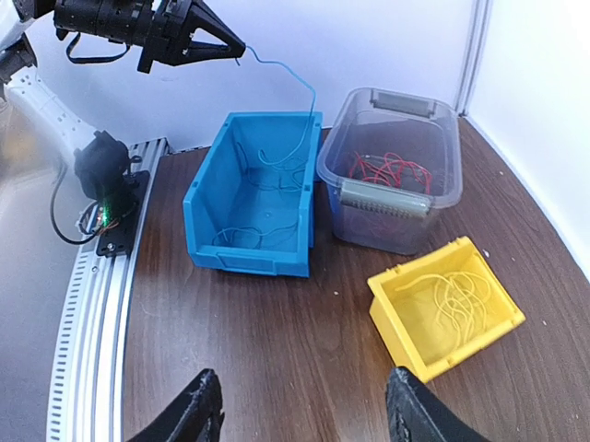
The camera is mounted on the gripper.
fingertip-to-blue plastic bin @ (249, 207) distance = 0.42 m
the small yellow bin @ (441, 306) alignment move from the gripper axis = right: 0.18 m and down: 0.16 m
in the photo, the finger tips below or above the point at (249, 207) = below
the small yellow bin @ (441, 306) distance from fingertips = 0.32 m
